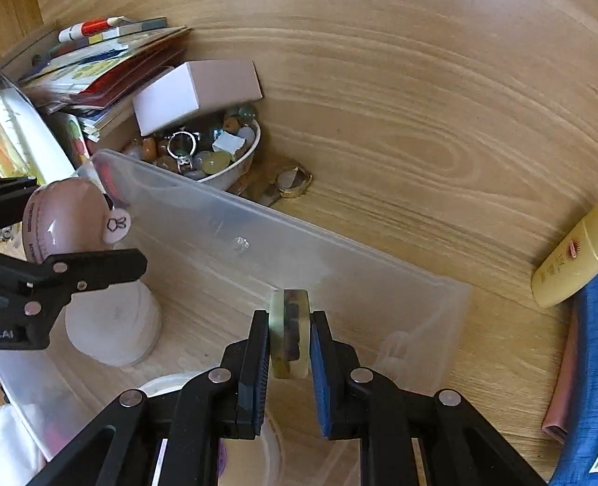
[INFO] distance camera to the spot at pixel (341, 184): 9.7 inches
[INFO] the spot at pixel (203, 152) camera depth: 7.5 inches
[INFO] the spot at pixel (288, 221) depth value: 5.1 inches
[INFO] the spot at pixel (112, 177) camera distance: 7.7 inches
[INFO] the spot at pixel (143, 157) z distance from camera: 7.3 inches
[INFO] lens-to-spot at pixel (481, 336) distance: 6.6 inches
[INFO] depth at the spot at pixel (175, 293): 7.4 inches
